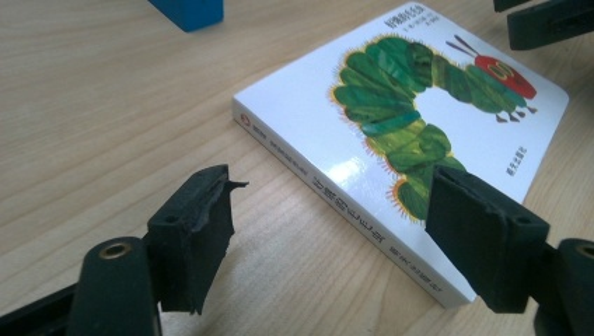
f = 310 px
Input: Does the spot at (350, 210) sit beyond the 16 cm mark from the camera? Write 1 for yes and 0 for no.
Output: 0
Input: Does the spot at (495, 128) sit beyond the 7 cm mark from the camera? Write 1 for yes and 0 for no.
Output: 1
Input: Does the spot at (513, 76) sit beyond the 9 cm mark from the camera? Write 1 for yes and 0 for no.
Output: 1
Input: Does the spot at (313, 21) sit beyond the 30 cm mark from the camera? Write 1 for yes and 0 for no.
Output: 0
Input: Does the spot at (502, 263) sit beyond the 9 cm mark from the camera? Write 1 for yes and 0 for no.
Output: 0
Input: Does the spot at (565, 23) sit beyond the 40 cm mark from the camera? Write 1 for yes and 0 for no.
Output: 0
